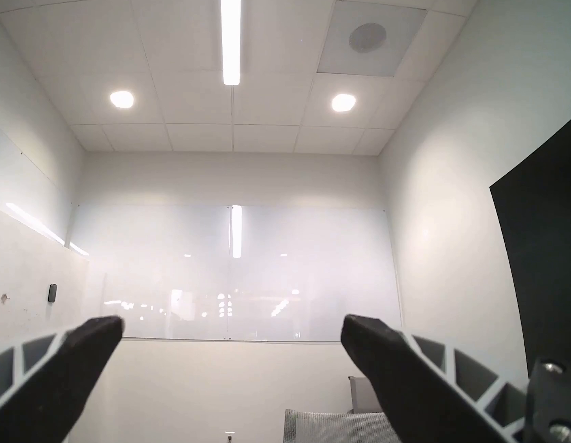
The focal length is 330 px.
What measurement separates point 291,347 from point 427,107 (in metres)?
2.190

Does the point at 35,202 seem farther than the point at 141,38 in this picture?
Yes

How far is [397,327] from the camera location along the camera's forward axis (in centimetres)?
289.5

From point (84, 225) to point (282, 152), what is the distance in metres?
2.090

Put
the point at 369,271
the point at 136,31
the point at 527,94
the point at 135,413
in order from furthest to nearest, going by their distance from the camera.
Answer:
1. the point at 369,271
2. the point at 135,413
3. the point at 136,31
4. the point at 527,94

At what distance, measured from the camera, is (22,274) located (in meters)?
1.696

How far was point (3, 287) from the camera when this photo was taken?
1518 millimetres

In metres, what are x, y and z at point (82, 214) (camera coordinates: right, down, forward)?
(-1.943, -0.083, 2.912)

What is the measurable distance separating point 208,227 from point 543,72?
2617mm

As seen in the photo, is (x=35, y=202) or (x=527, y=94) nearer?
(x=527, y=94)

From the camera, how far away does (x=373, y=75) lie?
2.533 metres

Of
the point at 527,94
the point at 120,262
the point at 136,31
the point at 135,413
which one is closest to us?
the point at 527,94

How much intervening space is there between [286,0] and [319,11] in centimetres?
22.5

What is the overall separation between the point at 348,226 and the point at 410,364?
10.503ft

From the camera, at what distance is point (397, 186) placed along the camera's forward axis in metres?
3.112

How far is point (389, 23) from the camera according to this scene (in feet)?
6.875

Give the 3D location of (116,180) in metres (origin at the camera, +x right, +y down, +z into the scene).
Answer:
(-1.661, -0.424, 3.091)

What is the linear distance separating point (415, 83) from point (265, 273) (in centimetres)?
196.7

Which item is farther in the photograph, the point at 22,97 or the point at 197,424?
the point at 197,424

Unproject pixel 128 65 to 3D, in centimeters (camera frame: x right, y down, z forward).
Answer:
(-113.0, -116.1, 224.3)

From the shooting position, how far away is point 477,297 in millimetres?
2013

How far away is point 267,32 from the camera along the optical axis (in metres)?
2.118

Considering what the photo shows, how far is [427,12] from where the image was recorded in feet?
6.598
